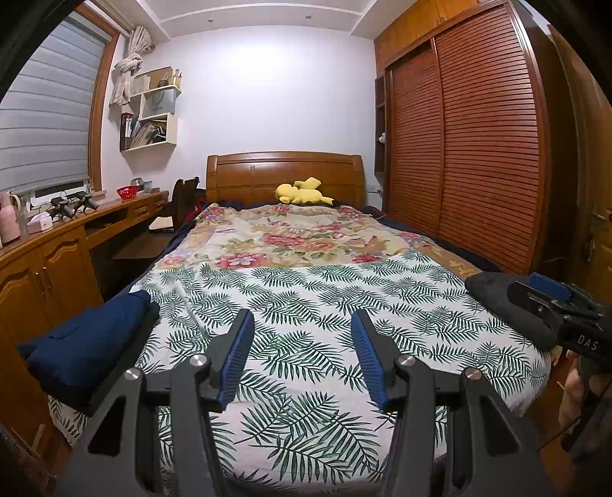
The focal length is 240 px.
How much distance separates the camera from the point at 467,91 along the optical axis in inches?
30.85

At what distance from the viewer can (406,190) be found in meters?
1.64

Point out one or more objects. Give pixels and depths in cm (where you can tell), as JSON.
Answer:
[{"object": "folded navy garment", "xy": [88, 337]}, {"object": "headboard", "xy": [285, 172], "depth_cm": 205.7}, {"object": "leaf-printed cotton-like sheet", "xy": [306, 306], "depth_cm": 65.4}]

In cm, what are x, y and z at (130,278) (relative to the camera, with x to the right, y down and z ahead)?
(-113.4, 15.5, 122.6)

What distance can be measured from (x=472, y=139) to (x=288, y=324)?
1.22 metres

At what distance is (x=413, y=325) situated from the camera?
0.55m

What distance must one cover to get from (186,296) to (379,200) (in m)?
2.20

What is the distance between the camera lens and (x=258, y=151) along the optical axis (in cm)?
205.6

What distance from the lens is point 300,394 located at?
0.36 meters

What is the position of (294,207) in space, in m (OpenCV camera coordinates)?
(-0.075, -0.385, 1.872)

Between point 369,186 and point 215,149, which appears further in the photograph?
point 369,186

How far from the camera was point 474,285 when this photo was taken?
0.60m

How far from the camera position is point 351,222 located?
1.64 meters

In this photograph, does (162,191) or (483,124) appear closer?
(483,124)

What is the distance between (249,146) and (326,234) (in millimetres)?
1283

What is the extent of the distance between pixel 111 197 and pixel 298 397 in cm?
218.1

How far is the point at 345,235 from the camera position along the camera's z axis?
1.34 m

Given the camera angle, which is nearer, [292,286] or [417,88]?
[292,286]
